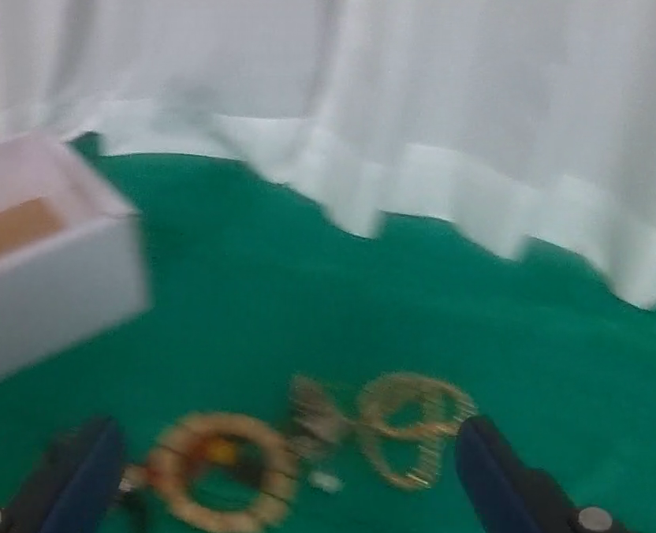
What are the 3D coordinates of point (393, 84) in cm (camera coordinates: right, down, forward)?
(6.6, -17.7, 45.0)

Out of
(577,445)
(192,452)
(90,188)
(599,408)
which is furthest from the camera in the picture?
(90,188)

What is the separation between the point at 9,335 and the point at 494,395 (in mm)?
388

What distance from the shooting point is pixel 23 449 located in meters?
0.280

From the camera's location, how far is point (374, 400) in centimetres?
35.1

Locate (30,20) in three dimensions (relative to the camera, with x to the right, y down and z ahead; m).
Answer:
(-0.468, -0.405, 0.601)

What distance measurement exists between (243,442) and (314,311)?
0.504ft

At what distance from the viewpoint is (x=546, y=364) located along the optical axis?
38.8cm

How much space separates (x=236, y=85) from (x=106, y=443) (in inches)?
21.99

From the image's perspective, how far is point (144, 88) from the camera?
628mm

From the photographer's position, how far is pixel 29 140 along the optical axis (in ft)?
1.717

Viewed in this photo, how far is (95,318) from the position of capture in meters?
0.379

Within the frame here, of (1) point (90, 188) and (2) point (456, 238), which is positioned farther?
(2) point (456, 238)

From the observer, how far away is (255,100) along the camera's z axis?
58.3 cm

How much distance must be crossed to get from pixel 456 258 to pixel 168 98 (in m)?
0.439

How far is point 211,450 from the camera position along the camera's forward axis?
296 millimetres

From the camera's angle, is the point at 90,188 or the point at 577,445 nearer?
the point at 577,445

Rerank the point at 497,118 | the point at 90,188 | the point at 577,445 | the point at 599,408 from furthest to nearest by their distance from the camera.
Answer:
1. the point at 497,118
2. the point at 90,188
3. the point at 599,408
4. the point at 577,445

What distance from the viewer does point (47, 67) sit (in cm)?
61.5

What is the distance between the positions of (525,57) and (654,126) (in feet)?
0.514

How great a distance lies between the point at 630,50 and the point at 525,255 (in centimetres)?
26.3

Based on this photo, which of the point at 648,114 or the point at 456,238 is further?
the point at 456,238

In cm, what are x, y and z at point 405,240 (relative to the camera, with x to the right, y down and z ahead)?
(8.6, -2.9, 53.4)
